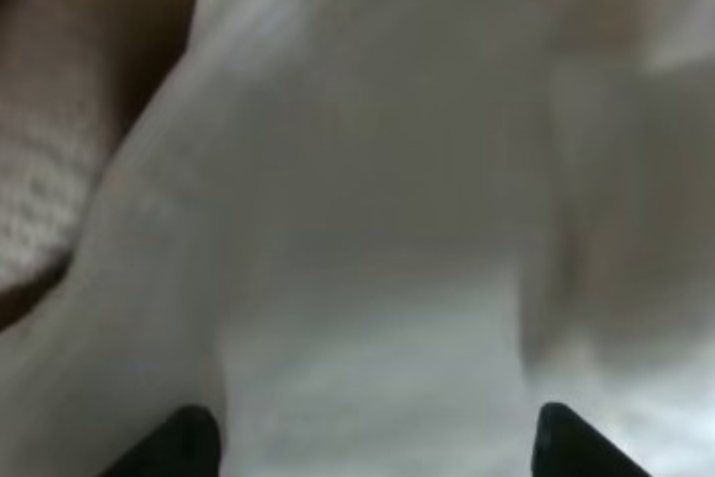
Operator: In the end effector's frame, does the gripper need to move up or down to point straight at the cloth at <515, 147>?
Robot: up
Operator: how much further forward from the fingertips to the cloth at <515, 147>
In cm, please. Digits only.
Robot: 2.7
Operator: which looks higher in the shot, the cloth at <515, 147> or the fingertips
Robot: The cloth at <515, 147>.
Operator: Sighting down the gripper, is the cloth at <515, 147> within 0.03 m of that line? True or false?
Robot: False.
